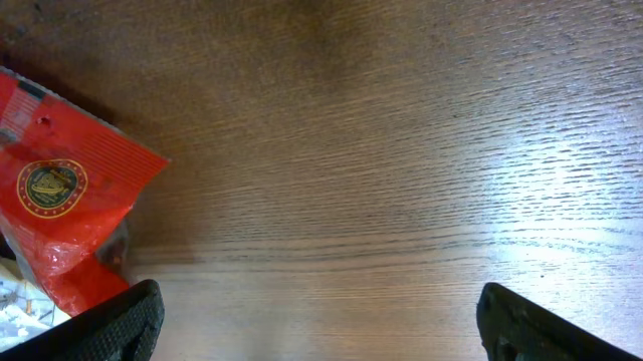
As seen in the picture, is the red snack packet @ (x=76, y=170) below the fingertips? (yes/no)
No
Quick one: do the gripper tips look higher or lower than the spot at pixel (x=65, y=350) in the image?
Higher
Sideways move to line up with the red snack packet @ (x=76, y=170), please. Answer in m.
Left: 0.110 m
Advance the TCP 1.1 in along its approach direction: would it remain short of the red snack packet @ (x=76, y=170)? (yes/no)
Yes
